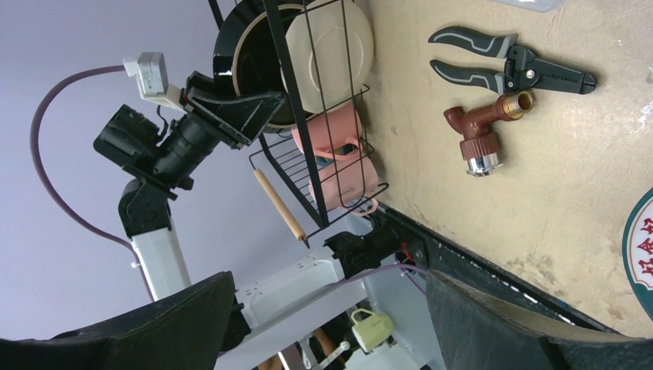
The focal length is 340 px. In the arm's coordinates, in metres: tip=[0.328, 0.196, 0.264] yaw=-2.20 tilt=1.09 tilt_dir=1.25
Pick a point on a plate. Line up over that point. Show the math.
Plate: pixel (334, 81)
Spot straight below the gripper: right of the image
Gap right in the image: about -0.279 m
Gap up in the image: about -0.164 m
Image right, in the arm's axes = (cos(yaw), sin(yaw)) = (cos(-2.20), sin(-2.20)) = (-0.589, -0.808)
Image up, in the arm's axes = (-sin(yaw), cos(yaw)) = (0.808, -0.589)
Move = gap right * image right + gap up * image up = -0.279 * (-0.589, -0.808) + (-0.164) * (0.808, -0.589) = (0.032, 0.322) m
New position = tip + move = (0.328, 0.196) + (0.032, 0.322) = (0.360, 0.518) m
Length of the move = sqrt(0.032^2 + 0.322^2) = 0.324 m
Lined up before the move (within 0.02 m)? 0.324 >= 0.02, so no
